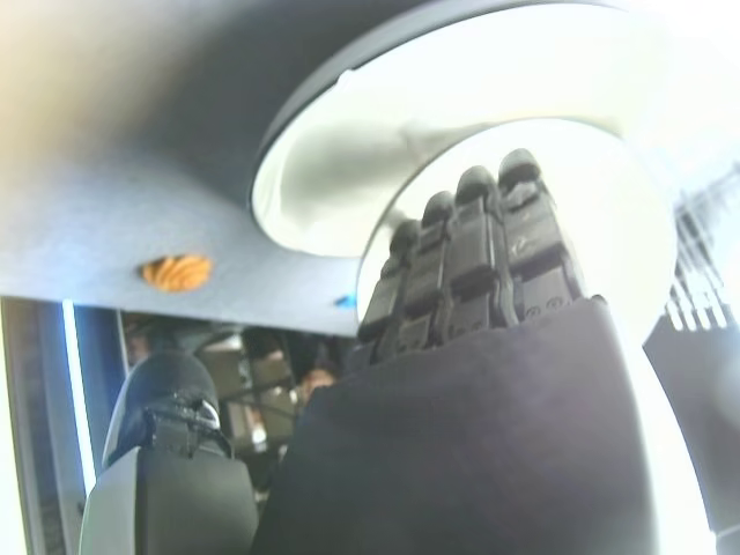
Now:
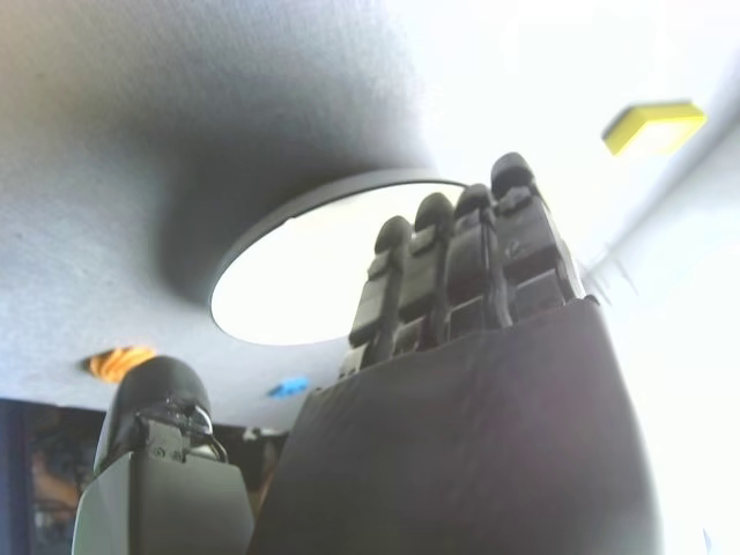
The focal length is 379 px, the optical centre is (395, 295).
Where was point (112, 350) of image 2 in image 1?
[164, 259]
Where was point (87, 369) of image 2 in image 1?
[141, 277]
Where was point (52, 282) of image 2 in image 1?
[70, 181]
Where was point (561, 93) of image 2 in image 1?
out of view
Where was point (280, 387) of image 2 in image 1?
[345, 298]
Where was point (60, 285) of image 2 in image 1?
[81, 184]
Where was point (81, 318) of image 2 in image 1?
[119, 223]
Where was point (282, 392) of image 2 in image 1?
[348, 303]
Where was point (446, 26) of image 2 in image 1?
out of view
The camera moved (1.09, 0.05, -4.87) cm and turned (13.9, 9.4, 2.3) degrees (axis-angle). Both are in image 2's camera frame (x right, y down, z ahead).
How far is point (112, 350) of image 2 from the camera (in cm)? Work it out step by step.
Match in image 1: (164, 259)
Lens distortion: small
Without the rotation = (164, 259) rotated by (-13.9, -9.4, -2.3) degrees = (66, 365)
Parallax in x = 66 - 112 = -46 px
Pixels from centre = 66 - 395 = -329 px
Depth = (focal length × move right - pixels from centre × move ahead) / parallax = (379 × 1.09 - (-329) × (-4.87)) / (-46) = (413.11 - 1602.23) / (-46) = -1189.12 / (-46) = 25.9 cm
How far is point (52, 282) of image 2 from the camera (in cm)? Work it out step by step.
Match in image 1: (70, 181)
Lens distortion: small
Without the rotation = (70, 181) rotated by (-13.9, -9.4, -2.3) degrees = (-42, 281)
Parallax in x = -42 - 52 = -94 px
Pixels from centre = -42 - 395 = -437 px
Depth = (focal length × move right - pixels from centre × move ahead) / parallax = (379 × 1.09 - (-437) × (-4.87)) / (-94) = (413.11 - 2128.19) / (-94) = -1715.08 / (-94) = 18.2 cm
